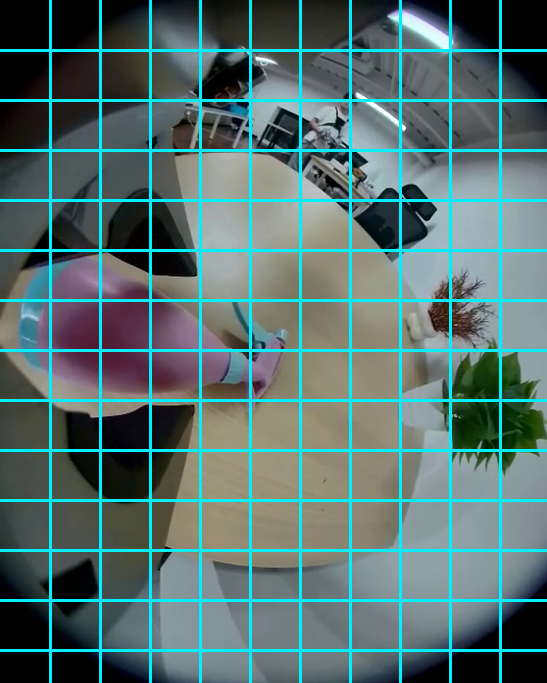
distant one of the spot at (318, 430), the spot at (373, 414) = the spot at (373, 414)
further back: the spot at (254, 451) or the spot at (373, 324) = the spot at (373, 324)
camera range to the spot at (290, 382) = 27 cm
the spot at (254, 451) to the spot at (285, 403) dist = 9 cm
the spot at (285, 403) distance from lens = 26 cm
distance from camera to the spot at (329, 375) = 32 cm
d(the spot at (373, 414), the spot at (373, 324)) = 26 cm
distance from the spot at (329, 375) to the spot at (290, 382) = 10 cm
